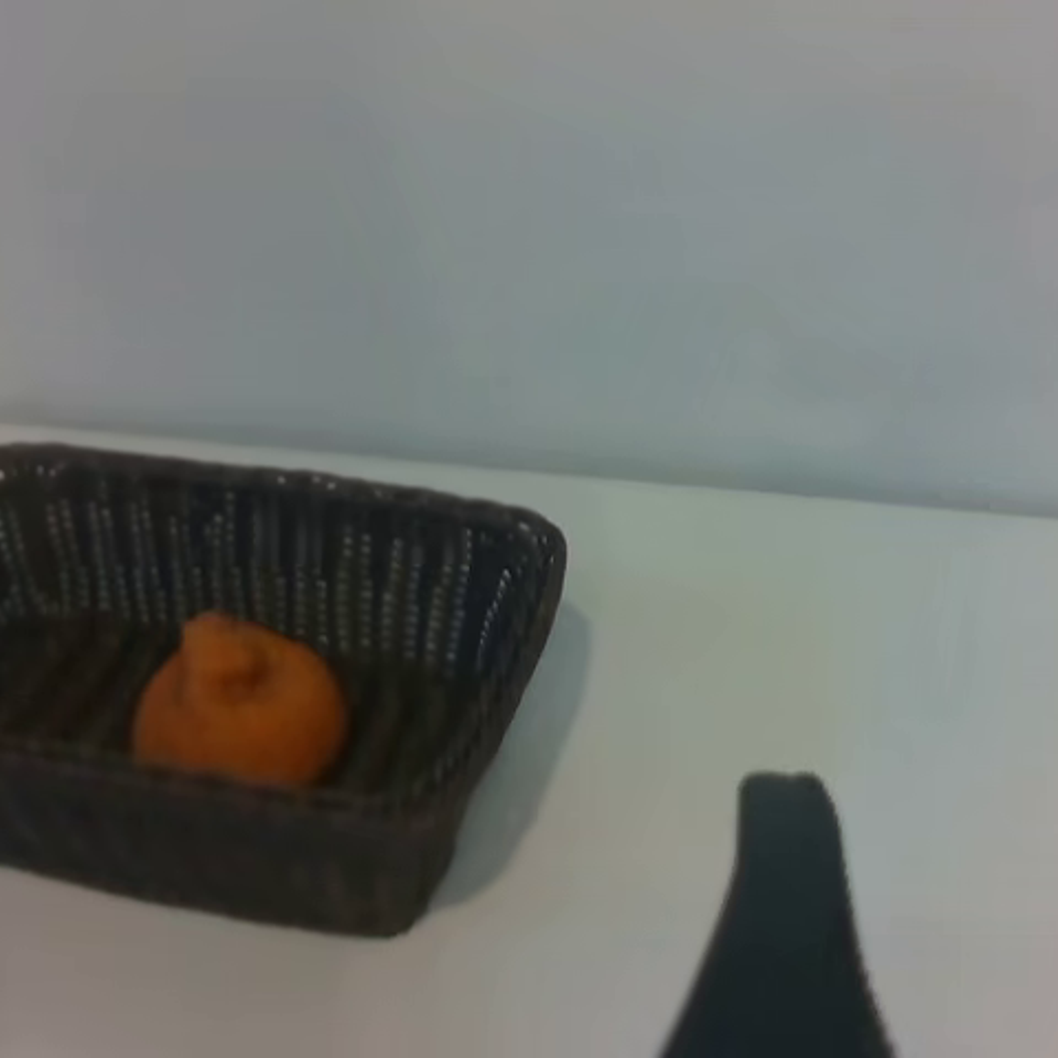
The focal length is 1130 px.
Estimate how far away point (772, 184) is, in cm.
59.0
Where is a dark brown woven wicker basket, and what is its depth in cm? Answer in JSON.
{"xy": [58, 563], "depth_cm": 56.0}
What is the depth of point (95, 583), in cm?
56.1
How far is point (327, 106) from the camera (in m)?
0.60
